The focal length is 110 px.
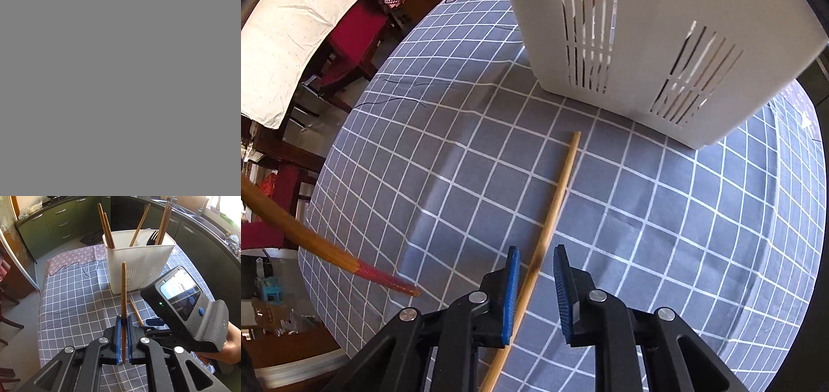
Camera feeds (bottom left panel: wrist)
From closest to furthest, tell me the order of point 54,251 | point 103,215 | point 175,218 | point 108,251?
1. point 103,215
2. point 108,251
3. point 175,218
4. point 54,251

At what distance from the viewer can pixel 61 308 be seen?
0.909 feet

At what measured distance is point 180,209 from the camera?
2.280ft

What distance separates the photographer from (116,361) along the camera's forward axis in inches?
2.65

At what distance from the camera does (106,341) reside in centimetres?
7.9

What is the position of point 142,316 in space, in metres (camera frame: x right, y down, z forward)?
(0.056, 0.058, 0.273)

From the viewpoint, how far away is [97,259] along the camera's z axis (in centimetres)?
37.1

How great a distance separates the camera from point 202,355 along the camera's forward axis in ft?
0.270

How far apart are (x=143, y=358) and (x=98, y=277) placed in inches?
11.60

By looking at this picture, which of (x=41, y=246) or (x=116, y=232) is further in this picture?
(x=41, y=246)

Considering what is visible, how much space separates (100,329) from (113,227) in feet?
5.163

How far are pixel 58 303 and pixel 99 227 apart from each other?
181.2cm

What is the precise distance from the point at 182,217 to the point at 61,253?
0.833 m

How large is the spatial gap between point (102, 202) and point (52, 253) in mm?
1117

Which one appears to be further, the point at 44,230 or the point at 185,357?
the point at 44,230

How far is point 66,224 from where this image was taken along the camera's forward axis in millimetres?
1207

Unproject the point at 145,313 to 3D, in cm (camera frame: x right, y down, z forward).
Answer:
(6.6, 5.1, 27.7)

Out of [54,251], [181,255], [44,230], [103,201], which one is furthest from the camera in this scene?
[54,251]

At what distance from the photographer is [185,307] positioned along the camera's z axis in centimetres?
10.5

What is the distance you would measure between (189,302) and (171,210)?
19.6 centimetres

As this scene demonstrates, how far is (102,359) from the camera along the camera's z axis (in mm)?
67

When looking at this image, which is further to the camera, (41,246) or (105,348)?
(41,246)

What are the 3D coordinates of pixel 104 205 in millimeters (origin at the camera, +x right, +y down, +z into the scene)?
(-252, -1314, 1206)
